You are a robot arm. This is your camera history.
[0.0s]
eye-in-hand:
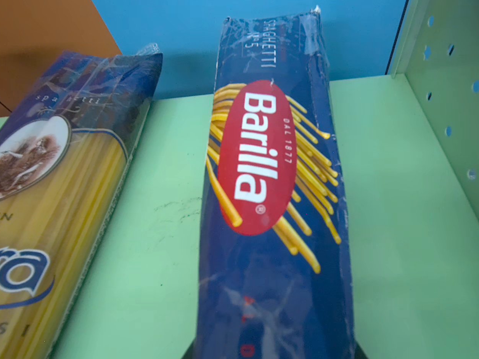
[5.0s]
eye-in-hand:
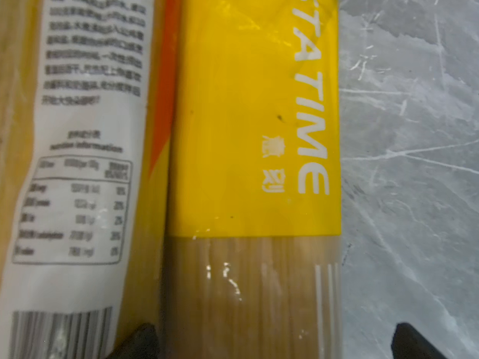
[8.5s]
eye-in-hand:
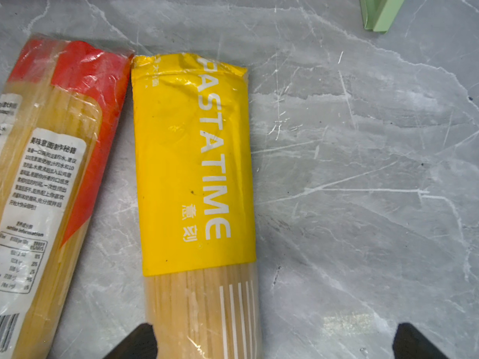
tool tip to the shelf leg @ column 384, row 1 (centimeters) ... 22
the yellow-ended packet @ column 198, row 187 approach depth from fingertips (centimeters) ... 8
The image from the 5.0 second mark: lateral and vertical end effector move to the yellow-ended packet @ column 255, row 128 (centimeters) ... left 1 / up 6
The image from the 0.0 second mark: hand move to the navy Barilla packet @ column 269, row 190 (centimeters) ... left 0 / up 5 / forward 1
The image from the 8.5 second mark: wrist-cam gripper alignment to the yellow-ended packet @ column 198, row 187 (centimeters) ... left 5 / up 2
